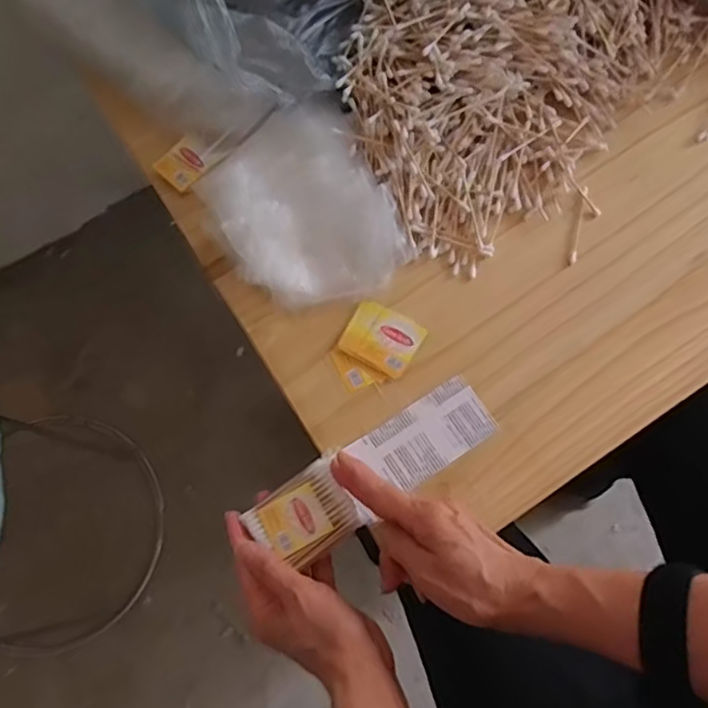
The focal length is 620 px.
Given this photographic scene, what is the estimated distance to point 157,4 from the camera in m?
0.42

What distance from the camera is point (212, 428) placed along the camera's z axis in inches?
38.76

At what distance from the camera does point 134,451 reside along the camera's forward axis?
936 mm

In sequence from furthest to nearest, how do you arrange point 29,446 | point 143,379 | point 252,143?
point 143,379 → point 29,446 → point 252,143

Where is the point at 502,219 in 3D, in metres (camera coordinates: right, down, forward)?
(0.122, -0.111, 0.512)

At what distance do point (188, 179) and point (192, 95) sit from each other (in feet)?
0.22

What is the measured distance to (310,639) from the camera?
1.249 feet

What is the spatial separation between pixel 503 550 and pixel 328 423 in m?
0.16

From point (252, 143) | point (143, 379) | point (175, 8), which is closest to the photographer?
point (175, 8)

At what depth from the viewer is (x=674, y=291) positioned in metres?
0.49

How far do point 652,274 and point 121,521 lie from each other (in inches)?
30.70

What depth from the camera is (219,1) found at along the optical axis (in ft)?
1.41

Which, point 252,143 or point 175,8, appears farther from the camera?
point 252,143

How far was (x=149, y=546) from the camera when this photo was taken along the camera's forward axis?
92.5 cm

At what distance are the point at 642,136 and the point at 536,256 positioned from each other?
14.6 cm

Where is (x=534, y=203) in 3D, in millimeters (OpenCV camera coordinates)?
(148, -124, 510)

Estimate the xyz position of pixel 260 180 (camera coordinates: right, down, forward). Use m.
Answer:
(-0.074, -0.137, 0.489)

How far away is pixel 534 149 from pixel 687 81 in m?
0.16

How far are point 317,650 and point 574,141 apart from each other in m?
0.44

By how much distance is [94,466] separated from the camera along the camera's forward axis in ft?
2.97

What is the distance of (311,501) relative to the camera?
0.44 meters

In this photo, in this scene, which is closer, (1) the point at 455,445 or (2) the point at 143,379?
(1) the point at 455,445
